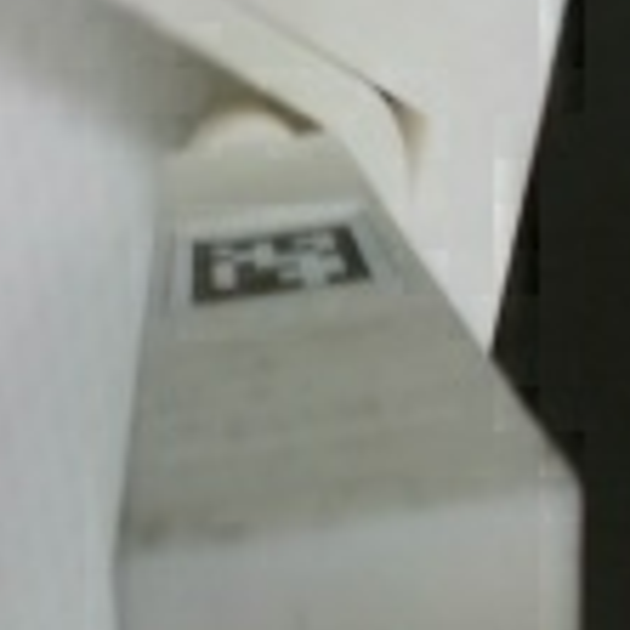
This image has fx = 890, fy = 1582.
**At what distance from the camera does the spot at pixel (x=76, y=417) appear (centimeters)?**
The spot at pixel (x=76, y=417) sits about 18.9 centimeters away.

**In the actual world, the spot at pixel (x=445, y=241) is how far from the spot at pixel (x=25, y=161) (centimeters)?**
Just about 8.5 centimeters.

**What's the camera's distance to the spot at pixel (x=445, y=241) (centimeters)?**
That's 16.9 centimeters.

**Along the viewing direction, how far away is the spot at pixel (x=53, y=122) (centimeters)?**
Roughly 18.1 centimeters.

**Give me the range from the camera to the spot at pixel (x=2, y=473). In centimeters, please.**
Roughly 18.8 centimeters.

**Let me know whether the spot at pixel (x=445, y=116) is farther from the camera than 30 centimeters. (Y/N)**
N

